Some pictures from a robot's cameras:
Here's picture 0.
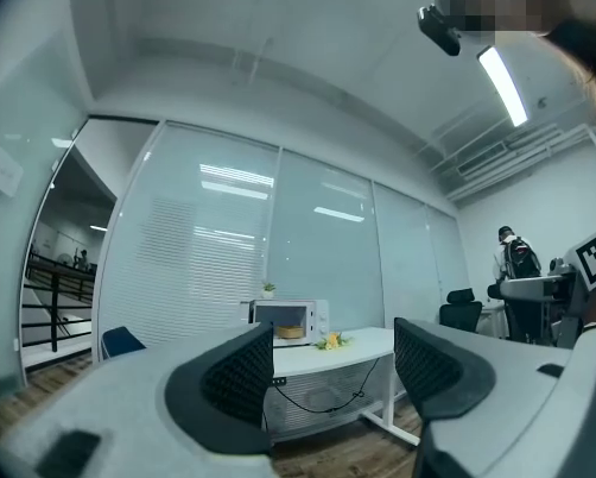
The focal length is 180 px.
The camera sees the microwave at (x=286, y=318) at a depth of 3 ft.
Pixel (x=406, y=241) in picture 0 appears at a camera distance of 6 ft.
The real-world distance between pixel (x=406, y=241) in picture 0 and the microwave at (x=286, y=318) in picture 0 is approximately 5 ft.
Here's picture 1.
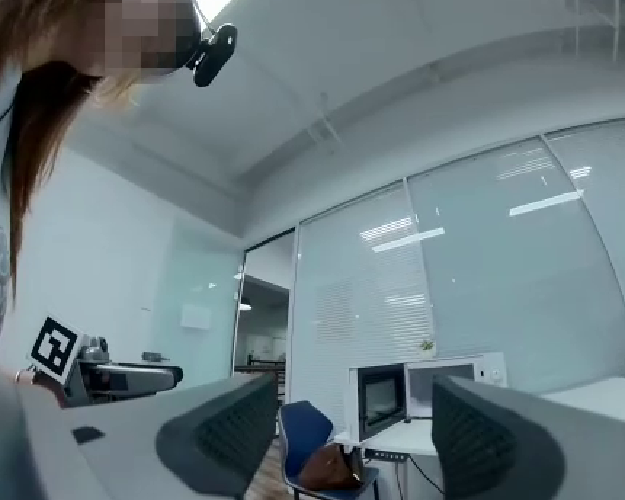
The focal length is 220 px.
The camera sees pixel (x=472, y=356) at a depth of 2 ft.
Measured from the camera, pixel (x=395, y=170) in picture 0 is 7 ft away.
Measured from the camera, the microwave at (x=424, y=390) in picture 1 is 3 ft away.
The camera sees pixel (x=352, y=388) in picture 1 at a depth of 2 ft.
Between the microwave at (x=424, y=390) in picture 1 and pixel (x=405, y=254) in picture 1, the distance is 3 ft.
